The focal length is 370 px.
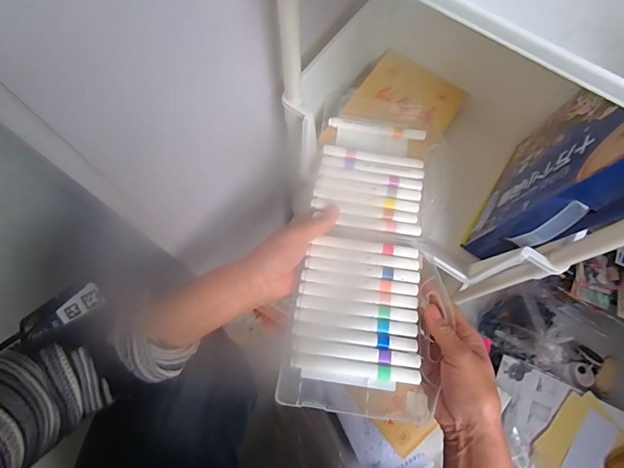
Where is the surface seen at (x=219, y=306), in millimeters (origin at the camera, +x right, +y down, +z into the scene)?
(-92, 73, 368)

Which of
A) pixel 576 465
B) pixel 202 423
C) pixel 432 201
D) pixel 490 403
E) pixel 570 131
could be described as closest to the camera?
pixel 490 403

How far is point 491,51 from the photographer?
485 mm

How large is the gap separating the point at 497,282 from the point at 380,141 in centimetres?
22.7

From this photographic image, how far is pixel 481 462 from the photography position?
1.005ft

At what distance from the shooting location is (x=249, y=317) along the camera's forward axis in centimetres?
74.9

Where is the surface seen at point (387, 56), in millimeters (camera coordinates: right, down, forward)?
(109, -255, 530)

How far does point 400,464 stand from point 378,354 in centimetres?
41.1

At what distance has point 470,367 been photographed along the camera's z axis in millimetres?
323

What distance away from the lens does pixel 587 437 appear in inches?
25.27

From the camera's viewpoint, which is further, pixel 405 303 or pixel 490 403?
pixel 405 303

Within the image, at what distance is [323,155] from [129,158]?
0.738 ft

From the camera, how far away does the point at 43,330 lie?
0.294 metres

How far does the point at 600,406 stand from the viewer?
655mm

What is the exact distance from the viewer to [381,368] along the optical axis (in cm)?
35.7

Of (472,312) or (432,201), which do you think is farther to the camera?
(472,312)

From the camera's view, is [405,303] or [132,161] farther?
[405,303]

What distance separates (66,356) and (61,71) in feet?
0.745

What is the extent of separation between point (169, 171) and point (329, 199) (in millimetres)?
178

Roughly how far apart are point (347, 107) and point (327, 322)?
29.1 cm

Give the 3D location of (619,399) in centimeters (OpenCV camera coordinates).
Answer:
(62.0, 33.3, 73.8)

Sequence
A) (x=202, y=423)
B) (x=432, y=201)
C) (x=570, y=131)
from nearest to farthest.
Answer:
(x=570, y=131) → (x=202, y=423) → (x=432, y=201)

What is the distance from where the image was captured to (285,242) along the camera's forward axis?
1.271ft
